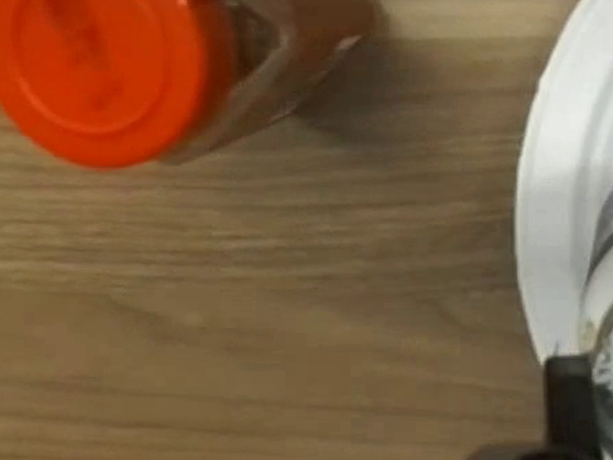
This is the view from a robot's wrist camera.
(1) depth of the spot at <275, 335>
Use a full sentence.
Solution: From the lens, the spot at <275, 335> is about 321 mm away.
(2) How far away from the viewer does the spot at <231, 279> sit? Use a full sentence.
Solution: Measured from the camera, the spot at <231, 279> is 321 mm away.
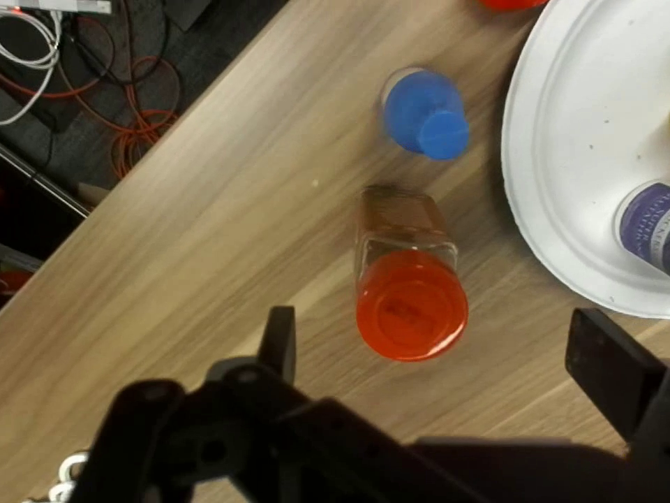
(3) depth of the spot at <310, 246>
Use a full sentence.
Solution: From the lens, the spot at <310, 246> is about 305 mm away.
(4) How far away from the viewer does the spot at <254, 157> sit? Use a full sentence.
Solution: Measured from the camera, the spot at <254, 157> is 286 mm away.
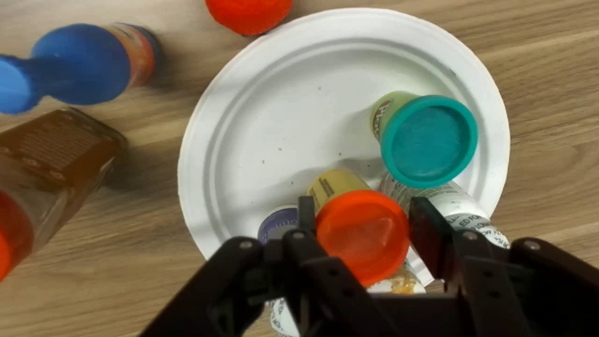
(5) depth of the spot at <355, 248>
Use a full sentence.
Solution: From the lens, the spot at <355, 248> is about 167 mm away.
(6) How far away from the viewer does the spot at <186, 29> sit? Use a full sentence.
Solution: Measured from the camera, the spot at <186, 29> is 199 mm away.
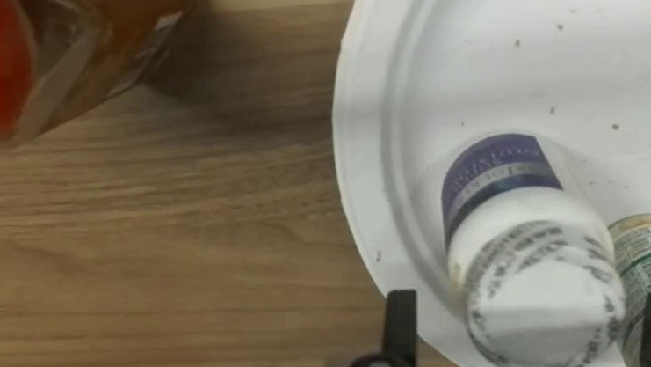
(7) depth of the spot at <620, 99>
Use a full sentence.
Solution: From the lens, the spot at <620, 99> is about 210 mm away.
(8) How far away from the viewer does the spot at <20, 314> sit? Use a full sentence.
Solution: Measured from the camera, the spot at <20, 314> is 281 mm away.
